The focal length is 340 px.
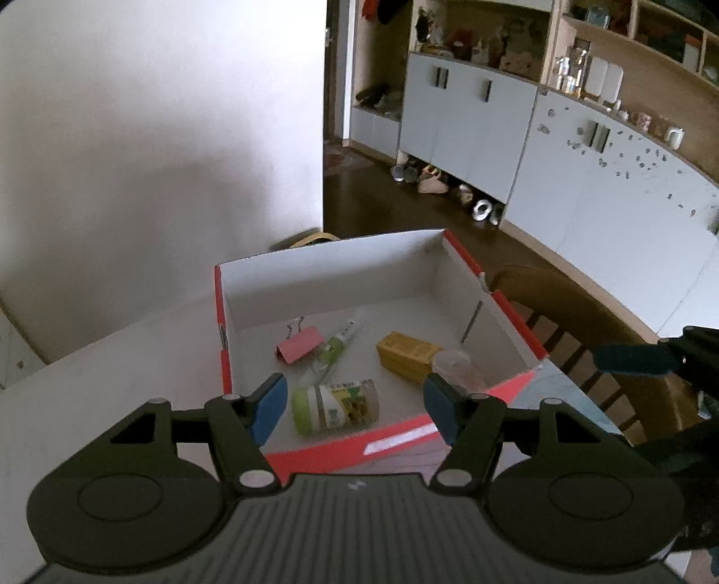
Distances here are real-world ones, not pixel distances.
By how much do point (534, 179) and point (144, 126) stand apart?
183.0cm

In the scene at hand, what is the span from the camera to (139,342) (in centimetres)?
37.1

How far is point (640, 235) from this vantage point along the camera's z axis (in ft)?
3.945

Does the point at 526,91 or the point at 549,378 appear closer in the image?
the point at 549,378

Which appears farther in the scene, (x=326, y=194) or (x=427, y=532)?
(x=326, y=194)

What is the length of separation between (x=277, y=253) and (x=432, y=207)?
76.84 inches

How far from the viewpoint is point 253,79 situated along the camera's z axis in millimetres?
807

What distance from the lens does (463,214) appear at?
2.082 meters

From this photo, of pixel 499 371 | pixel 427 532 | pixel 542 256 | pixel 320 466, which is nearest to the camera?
pixel 427 532

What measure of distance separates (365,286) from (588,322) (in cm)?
36.1

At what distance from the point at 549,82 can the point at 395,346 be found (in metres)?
1.806

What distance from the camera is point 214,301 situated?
1.413ft

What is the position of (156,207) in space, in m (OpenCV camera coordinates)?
(-0.605, -0.272, 0.860)

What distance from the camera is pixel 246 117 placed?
0.877m

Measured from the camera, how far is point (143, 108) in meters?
0.654

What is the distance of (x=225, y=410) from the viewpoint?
0.292 feet

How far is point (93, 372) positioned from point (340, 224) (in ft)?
5.579

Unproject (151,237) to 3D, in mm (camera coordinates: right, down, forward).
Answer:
(-645, -188, 905)

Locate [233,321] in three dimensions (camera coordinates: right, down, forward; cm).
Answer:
(-14.5, 2.8, 37.5)

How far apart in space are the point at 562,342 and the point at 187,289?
5.157 ft

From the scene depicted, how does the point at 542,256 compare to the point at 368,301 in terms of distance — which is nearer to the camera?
the point at 368,301

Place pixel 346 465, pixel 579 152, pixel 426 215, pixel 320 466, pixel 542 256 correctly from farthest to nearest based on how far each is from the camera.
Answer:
pixel 426 215, pixel 542 256, pixel 579 152, pixel 346 465, pixel 320 466

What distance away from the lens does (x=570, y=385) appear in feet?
1.177
